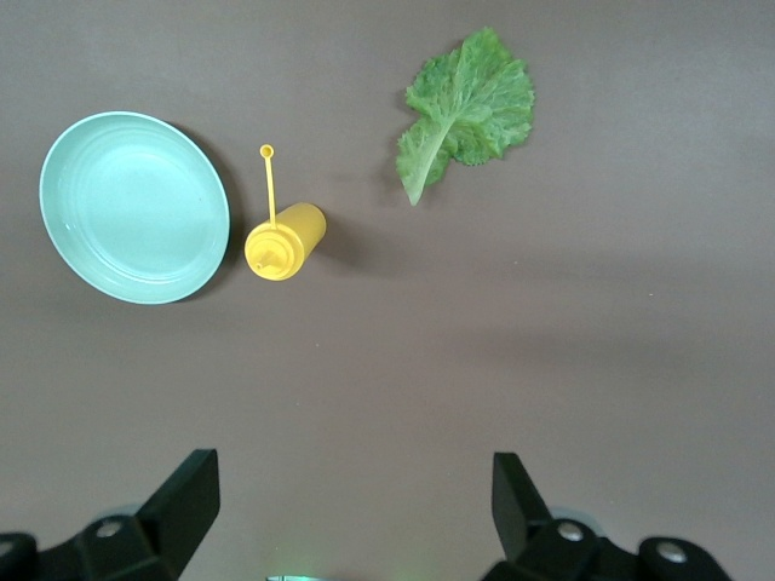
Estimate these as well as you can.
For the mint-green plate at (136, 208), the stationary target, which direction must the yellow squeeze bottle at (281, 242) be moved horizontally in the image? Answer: Left
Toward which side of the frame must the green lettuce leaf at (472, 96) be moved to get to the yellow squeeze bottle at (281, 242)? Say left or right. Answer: Left
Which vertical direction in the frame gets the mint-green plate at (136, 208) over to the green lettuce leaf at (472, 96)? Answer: Up
